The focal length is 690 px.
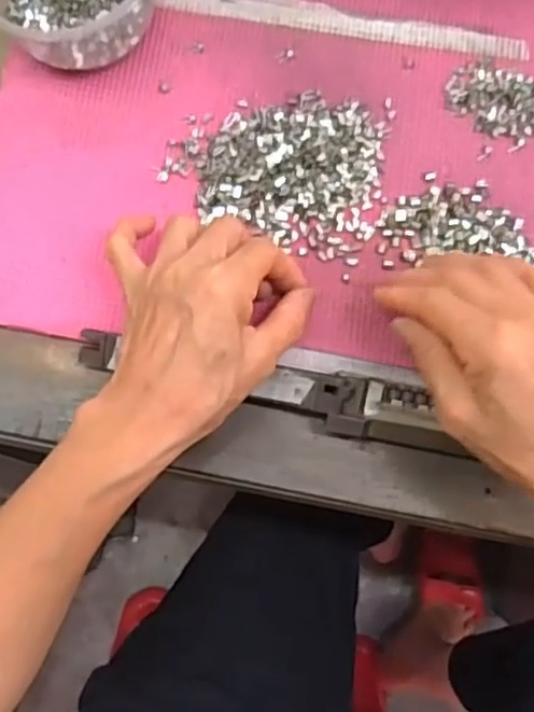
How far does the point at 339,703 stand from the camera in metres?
0.575

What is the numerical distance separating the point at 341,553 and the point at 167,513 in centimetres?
51.4

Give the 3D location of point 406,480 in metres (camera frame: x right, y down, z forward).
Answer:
(0.078, 0.070, 0.388)

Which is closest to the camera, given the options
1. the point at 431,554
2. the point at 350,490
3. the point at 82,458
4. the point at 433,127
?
the point at 82,458

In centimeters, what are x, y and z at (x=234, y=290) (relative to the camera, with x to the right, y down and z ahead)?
(-1.6, -3.1, 33.2)

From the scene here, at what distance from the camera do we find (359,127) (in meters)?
0.422

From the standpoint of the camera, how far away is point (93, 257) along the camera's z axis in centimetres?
40.1

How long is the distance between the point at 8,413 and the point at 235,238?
16.0cm

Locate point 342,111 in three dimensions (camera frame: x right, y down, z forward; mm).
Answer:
(46, -147, 424)

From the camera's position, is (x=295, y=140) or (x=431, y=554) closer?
(x=295, y=140)

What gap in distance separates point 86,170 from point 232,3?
0.471 ft

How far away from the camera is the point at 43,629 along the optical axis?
337 mm

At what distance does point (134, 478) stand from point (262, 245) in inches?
5.25

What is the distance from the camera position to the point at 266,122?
1.365ft

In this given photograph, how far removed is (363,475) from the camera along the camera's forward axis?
0.388 m

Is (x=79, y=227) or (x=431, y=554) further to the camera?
(x=431, y=554)

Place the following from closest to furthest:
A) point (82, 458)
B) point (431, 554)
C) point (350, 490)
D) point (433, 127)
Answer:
point (82, 458), point (350, 490), point (433, 127), point (431, 554)

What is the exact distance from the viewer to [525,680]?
669 millimetres

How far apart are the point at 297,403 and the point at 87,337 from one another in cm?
12.2

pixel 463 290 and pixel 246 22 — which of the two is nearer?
pixel 463 290

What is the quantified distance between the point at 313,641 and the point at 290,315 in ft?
1.091

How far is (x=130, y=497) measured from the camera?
32.9cm

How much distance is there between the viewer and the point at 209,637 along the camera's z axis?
1.822 feet
